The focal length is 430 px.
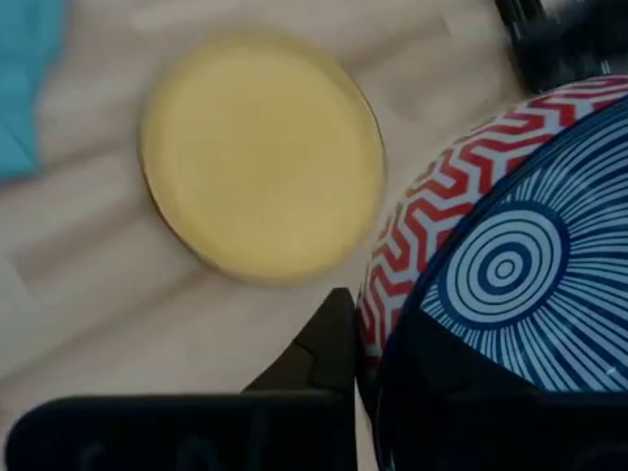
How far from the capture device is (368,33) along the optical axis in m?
0.546

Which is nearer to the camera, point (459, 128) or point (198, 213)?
point (198, 213)

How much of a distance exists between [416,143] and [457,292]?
1.581 feet

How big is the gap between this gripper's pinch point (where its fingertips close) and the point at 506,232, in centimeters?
4.7

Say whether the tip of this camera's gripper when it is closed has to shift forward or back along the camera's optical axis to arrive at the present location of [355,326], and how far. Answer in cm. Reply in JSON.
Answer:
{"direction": "back", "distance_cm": 2.2}

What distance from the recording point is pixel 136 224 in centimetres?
41.3

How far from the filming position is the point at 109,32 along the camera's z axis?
0.413 metres

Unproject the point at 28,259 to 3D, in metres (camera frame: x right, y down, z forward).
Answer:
(-0.250, 0.021, 0.374)

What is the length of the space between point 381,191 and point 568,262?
1.375ft

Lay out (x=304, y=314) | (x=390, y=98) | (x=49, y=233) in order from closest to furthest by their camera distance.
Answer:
(x=49, y=233)
(x=304, y=314)
(x=390, y=98)

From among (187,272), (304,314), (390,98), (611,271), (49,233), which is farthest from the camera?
(390,98)

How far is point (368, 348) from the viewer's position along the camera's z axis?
90 mm

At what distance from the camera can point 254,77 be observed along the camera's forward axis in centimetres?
46.2

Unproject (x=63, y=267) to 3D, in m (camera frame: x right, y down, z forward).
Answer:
(-0.225, 0.029, 0.385)

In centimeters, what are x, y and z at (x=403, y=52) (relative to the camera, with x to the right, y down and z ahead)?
(12.2, -24.7, 57.1)

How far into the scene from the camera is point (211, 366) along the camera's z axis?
17.19 inches

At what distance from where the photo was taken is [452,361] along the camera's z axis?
67mm

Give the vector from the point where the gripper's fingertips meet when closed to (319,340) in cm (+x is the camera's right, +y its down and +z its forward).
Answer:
(-1.2, -0.1, -3.4)

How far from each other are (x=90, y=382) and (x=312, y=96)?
1.226 feet

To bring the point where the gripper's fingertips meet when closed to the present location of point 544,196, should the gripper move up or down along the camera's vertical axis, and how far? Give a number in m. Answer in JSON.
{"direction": "up", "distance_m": 0.031}

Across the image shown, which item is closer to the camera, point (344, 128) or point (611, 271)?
point (611, 271)

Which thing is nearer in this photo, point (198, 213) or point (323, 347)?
point (323, 347)

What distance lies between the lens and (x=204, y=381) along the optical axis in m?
0.432

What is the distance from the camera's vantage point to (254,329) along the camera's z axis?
45.8 cm

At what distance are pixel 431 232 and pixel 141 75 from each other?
0.427 meters

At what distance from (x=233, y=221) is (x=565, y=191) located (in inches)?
14.38

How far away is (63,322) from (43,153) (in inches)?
6.00
